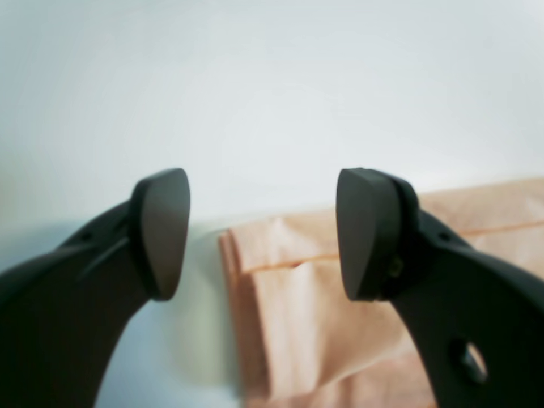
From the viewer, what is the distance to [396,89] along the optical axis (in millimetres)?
198

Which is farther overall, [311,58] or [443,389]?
[311,58]

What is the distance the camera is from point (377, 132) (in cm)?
19.0

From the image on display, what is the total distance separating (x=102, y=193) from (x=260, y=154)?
89 millimetres

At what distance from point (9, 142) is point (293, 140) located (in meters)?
0.157

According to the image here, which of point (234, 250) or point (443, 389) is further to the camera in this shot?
point (234, 250)

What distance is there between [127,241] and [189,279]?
90mm

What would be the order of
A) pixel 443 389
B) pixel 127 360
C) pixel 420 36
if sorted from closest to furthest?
pixel 443 389 → pixel 127 360 → pixel 420 36

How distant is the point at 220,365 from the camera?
0.511 feet

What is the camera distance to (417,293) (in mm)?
78

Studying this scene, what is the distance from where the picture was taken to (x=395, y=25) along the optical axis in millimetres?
207

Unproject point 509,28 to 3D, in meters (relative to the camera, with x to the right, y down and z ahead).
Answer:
(0.171, -0.127, 0.220)

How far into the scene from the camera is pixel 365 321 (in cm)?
15.7

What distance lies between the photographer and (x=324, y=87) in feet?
0.628

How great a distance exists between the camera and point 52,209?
0.163 meters

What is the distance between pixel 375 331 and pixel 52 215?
180 millimetres

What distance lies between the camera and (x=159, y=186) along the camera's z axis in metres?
0.090

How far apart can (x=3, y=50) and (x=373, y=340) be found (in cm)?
26.3

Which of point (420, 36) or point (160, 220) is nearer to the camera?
point (160, 220)

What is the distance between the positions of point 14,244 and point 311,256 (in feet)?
0.508

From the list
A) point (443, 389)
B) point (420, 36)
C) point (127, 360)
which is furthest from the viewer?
point (420, 36)

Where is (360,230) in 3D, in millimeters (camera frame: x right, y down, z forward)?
(25, 7, 87)

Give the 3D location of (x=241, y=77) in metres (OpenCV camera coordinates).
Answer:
(-0.019, -0.076, 0.187)
